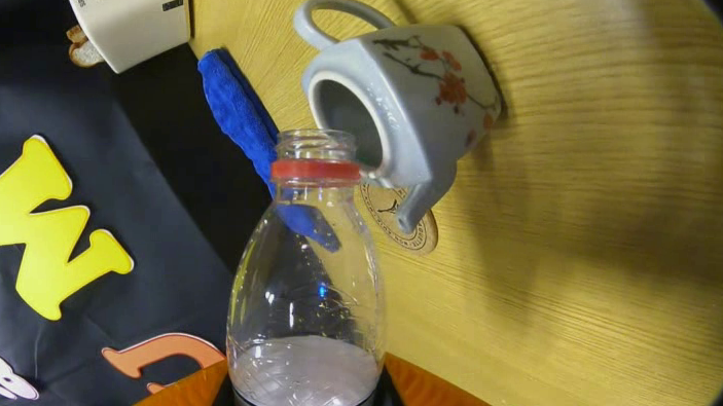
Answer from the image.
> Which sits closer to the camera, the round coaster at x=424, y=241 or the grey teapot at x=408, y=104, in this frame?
the grey teapot
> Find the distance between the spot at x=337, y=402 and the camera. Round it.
9cm
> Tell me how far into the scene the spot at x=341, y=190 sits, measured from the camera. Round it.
10cm
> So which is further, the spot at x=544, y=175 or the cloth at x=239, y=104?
the cloth at x=239, y=104
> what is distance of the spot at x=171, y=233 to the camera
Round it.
56cm
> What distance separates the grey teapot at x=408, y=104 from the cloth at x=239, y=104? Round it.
34cm
